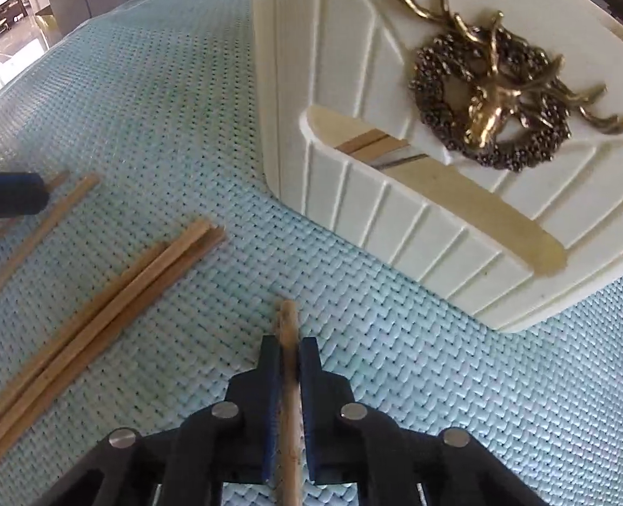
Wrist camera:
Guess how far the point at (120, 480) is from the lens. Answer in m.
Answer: 0.047 meters or so.
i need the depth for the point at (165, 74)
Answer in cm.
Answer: 21.0 centimeters from the camera.
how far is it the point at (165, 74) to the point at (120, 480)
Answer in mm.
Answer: roughly 256 millimeters
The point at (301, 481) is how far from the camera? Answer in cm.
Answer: Close to 10.2 centimeters.
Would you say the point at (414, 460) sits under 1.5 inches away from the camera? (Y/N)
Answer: N
